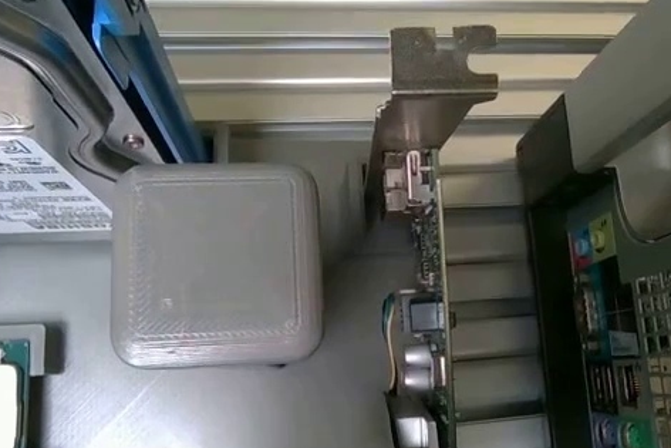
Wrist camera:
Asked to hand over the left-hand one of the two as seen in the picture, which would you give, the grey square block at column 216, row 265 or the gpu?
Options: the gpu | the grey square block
the grey square block
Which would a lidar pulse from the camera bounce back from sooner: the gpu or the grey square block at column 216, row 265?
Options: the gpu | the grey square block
the grey square block
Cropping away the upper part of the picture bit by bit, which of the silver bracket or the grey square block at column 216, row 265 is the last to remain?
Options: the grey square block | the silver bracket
the grey square block
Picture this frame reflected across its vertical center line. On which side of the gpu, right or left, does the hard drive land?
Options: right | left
right
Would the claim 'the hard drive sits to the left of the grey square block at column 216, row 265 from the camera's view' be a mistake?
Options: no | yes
no
